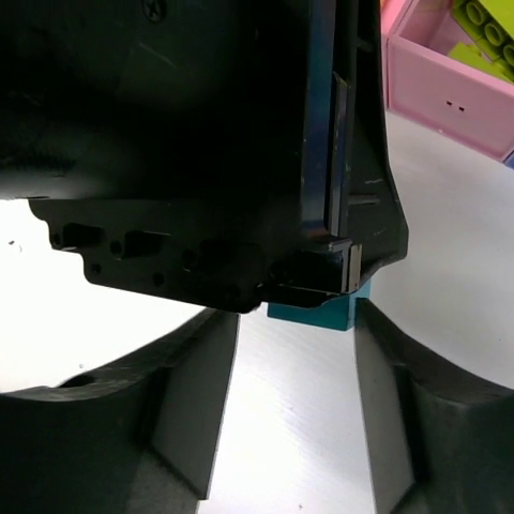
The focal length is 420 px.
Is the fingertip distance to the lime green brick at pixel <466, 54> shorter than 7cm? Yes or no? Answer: no
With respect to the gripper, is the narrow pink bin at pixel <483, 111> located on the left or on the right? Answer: right
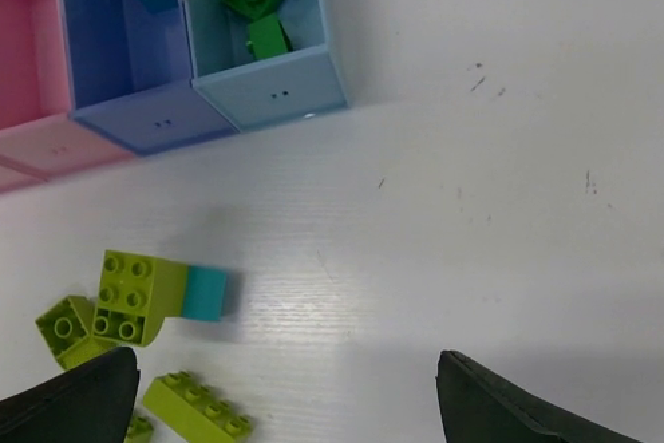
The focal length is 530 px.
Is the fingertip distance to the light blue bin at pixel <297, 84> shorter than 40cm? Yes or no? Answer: yes
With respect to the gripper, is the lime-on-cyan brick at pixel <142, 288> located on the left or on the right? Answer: left
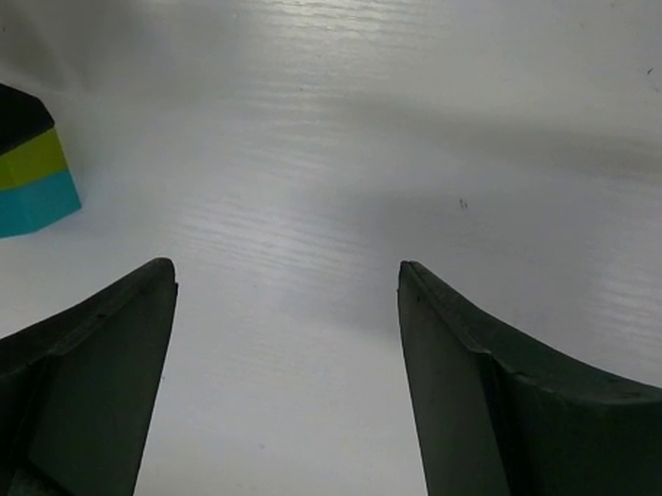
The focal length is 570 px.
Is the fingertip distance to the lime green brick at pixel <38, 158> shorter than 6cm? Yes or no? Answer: no
